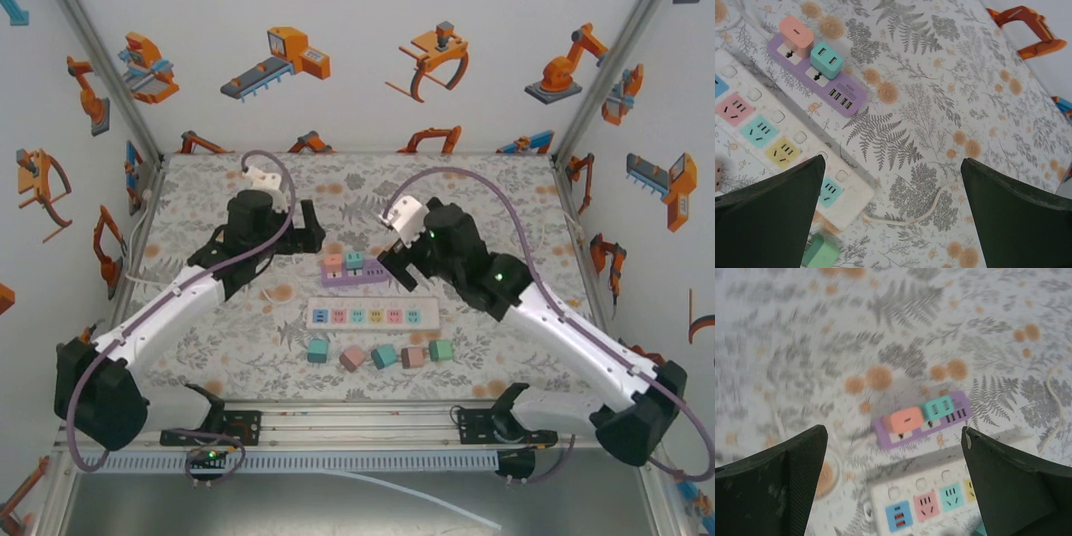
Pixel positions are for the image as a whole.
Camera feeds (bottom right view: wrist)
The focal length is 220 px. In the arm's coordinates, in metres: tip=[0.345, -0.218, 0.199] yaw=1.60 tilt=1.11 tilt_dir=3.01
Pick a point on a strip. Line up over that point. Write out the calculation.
Strip: pixel (960, 408)
Going straight down, the gripper lands at: (855, 441)
Offset right in the picture ≈ 0.161 m
Offset up in the picture ≈ 0.054 m
Picture right, in the arm's axes = (cos(yaw), sin(yaw)) = (cos(1.60), sin(1.60)) = (-0.029, 1.000)
Picture up, in the arm's axes = (-sin(yaw), cos(yaw)) = (-1.000, -0.029)
Move = offset right × picture right + offset up × picture up = 0.161 × (-0.029, 1.000) + 0.054 × (-1.000, -0.029) = (-0.059, 0.159) m
New position = tip + move = (0.345, -0.218) + (-0.059, 0.159) = (0.286, -0.059) m
Length of the move = √((-0.059)² + 0.159²) = 0.170 m
Lined up already (within 0.02 m)? 0.170 ≥ 0.02, so no
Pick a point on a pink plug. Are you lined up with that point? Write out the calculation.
Pink plug: pixel (904, 420)
Going straight down, the gripper lands at: (855, 441)
Offset right in the picture ≈ 0.049 m
Offset up in the picture ≈ 0.025 m
Picture right, in the arm's axes = (cos(yaw), sin(yaw)) = (cos(1.60), sin(1.60)) = (-0.029, 1.000)
Picture up, in the arm's axes = (-sin(yaw), cos(yaw)) = (-1.000, -0.029)
Move = offset right × picture right + offset up × picture up = 0.049 × (-0.029, 1.000) + 0.025 × (-1.000, -0.029) = (-0.026, 0.048) m
New position = tip + move = (0.345, -0.218) + (-0.026, 0.048) = (0.319, -0.170) m
Length of the move = √((-0.026)² + 0.048²) = 0.055 m
Lined up (within 0.02 m)? 0.055 ≥ 0.02, so no
